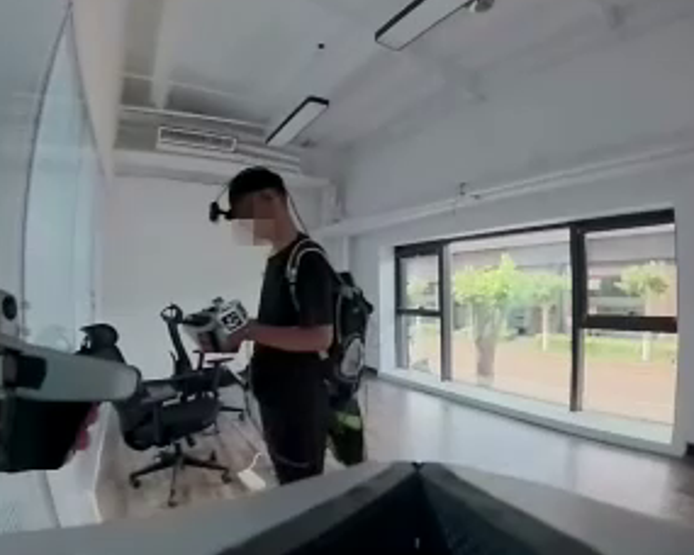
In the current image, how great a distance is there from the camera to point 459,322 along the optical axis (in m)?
4.12

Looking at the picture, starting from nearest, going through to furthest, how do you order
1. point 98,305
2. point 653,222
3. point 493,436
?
point 653,222 → point 493,436 → point 98,305

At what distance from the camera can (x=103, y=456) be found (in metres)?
2.54

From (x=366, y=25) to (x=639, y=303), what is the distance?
3.28 m

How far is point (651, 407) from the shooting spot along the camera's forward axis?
217.5cm

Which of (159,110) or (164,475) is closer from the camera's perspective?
(164,475)

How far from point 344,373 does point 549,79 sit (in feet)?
9.80

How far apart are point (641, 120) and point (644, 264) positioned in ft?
3.69

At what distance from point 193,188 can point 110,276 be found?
1.53 m

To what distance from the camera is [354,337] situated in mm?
1399

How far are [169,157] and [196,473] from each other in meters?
3.52

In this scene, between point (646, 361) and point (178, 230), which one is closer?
point (646, 361)

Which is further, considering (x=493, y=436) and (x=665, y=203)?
(x=493, y=436)

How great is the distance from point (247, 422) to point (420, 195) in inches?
117.43

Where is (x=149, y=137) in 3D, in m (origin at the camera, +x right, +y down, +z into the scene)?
(-2.485, -1.697, 4.284)

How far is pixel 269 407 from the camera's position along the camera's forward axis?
1283 millimetres

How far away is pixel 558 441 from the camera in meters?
2.44

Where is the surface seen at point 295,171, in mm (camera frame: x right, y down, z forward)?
(-724, -1445, 4995)

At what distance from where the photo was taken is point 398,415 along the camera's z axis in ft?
11.29

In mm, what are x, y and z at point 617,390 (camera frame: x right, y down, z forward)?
(2219, 976, 2465)

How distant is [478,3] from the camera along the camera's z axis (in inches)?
76.63

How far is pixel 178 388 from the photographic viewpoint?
8.337ft

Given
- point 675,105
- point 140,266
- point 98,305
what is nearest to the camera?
point 675,105
